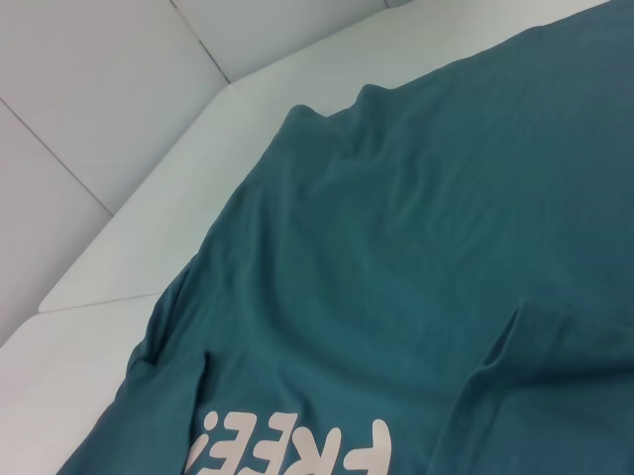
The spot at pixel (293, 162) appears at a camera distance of 0.681 metres.
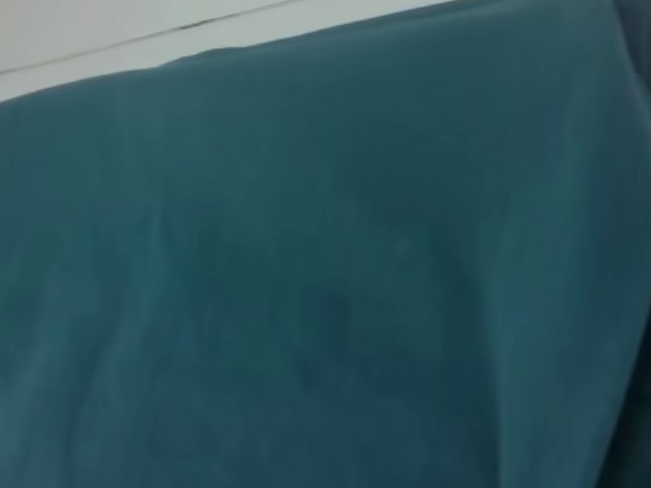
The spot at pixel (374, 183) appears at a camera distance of 0.306 metres.
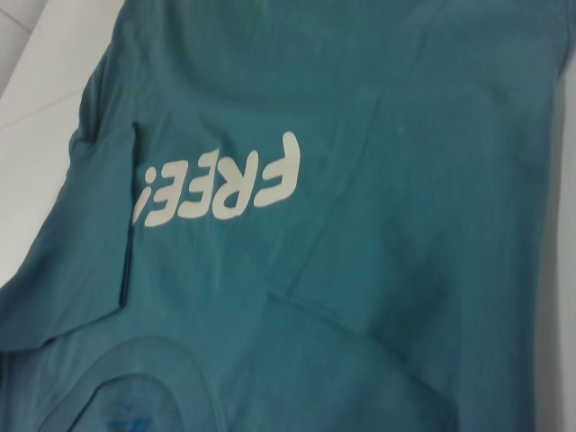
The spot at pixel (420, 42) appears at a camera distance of 0.310 metres.
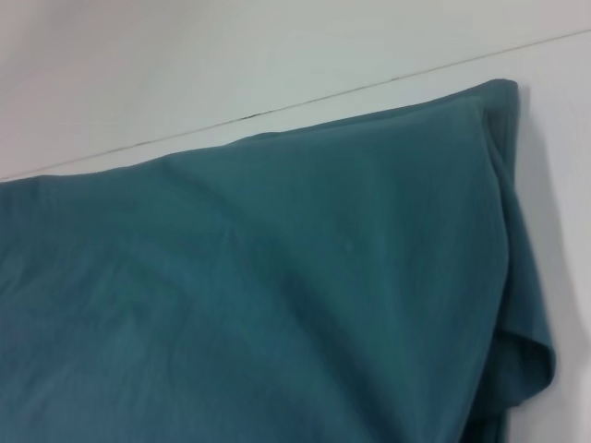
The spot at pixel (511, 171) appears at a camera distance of 0.296 metres.
